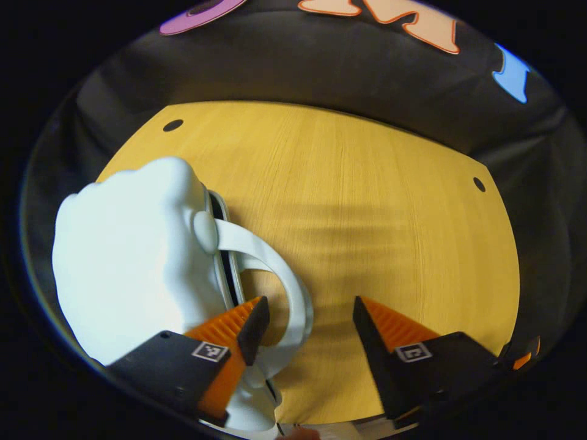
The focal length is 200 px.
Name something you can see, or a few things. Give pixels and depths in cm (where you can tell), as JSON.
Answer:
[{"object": "wooden table", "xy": [384, 231], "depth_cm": 29.3}, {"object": "small pale suitcase", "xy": [128, 262]}, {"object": "white handle", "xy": [287, 275], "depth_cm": 17.9}]

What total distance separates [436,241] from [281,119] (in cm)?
45.1

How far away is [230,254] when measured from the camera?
190 mm

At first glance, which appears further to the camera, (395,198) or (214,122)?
(214,122)

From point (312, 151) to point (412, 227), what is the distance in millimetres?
250

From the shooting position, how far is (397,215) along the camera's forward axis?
1.018 feet

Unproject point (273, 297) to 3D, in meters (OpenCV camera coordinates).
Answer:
(-0.028, 0.112, 0.232)

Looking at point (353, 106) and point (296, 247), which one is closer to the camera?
point (296, 247)

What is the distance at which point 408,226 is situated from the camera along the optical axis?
30.1cm

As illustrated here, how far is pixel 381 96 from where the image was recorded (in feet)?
1.132

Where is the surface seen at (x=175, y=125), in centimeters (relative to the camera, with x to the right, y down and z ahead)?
(-31.6, -27.9, 38.8)

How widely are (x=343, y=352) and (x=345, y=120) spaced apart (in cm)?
55.7

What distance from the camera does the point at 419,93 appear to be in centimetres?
29.5

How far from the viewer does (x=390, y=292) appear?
9.68 inches

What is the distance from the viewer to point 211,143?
35.7cm

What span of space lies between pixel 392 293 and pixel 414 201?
0.206m

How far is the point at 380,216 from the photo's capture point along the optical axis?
0.306 m

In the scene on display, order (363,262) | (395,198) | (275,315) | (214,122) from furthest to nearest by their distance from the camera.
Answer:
1. (214,122)
2. (395,198)
3. (363,262)
4. (275,315)
